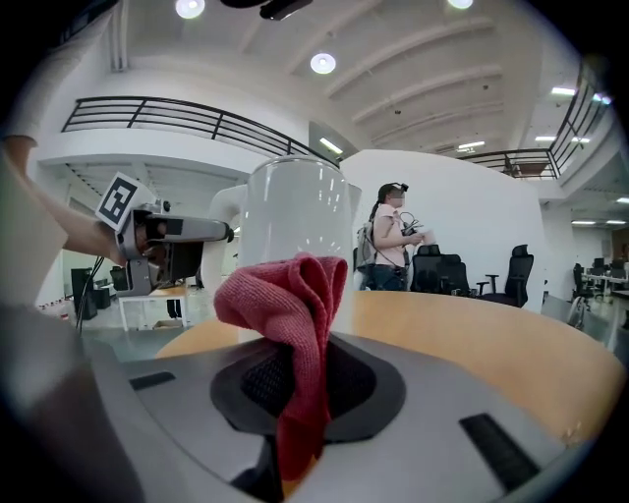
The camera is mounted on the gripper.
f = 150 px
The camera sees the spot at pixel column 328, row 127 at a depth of 3.8 m.
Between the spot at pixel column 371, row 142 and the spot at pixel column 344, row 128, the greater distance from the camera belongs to the spot at pixel column 371, row 142.
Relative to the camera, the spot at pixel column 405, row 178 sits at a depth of 2.5 m.
